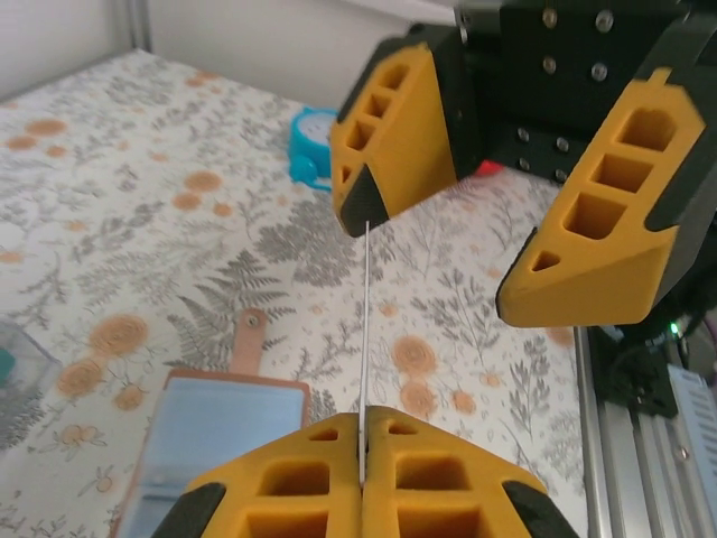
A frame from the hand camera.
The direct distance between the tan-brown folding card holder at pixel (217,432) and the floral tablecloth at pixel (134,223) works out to 0.24 m.
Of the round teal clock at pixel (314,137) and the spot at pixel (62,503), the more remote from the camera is the round teal clock at pixel (314,137).
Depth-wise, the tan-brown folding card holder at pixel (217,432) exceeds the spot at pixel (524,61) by 0.14 m.
